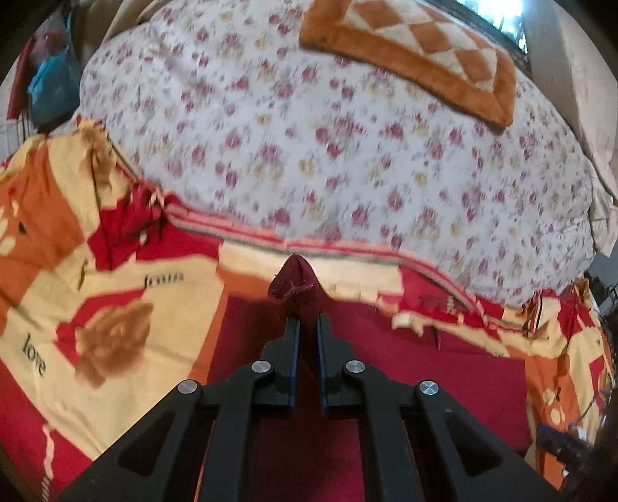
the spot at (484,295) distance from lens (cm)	36.5
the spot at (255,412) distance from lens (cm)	6.4
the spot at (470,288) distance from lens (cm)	36.0
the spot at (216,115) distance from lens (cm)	30.3
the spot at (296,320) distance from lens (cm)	11.2
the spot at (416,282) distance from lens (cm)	34.4
